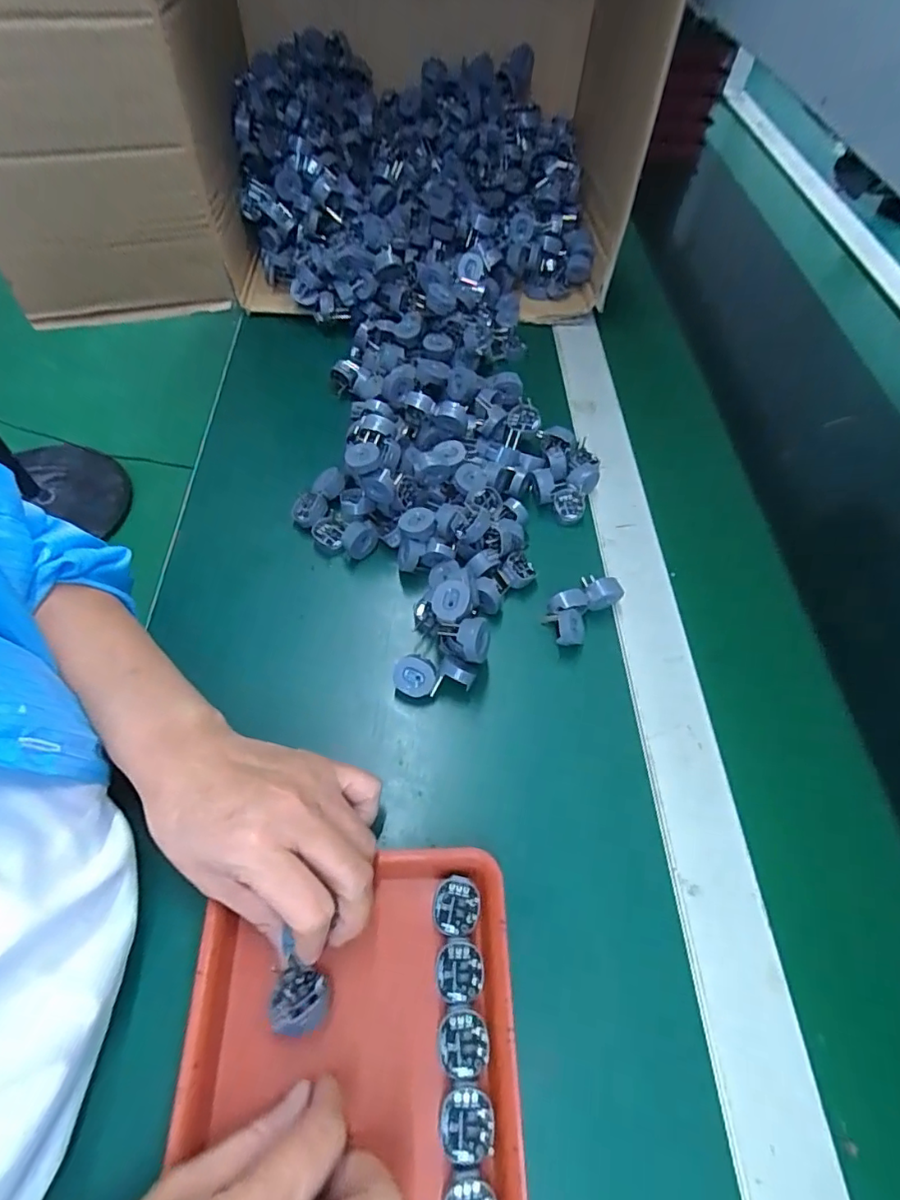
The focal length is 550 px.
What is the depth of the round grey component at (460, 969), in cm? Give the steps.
Edges: (459, 939), (459, 1005)
Physical span ≈ 3.5 cm
Span in the image = 1005 - 939 = 66 px
Depth = focal length · physical span / span in the image = 550 · 3.5 / 66 = 29.2 cm
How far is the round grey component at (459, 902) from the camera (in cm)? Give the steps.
Edges: (455, 874), (455, 937)
Physical span ≈ 3.5 cm
Span in the image = 937 - 874 = 63 px
Depth = focal length · physical span / span in the image = 550 · 3.5 / 63 = 30.6 cm
